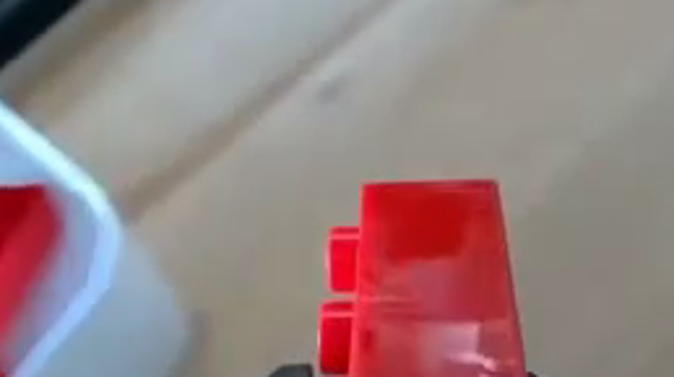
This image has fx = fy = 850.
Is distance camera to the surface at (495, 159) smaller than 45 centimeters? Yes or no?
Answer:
Yes.
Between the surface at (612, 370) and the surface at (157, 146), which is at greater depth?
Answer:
surface at (157, 146)
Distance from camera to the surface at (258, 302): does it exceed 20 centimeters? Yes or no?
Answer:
Yes.
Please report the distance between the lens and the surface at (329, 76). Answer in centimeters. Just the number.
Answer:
30.7
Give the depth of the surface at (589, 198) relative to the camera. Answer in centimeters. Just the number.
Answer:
26.9
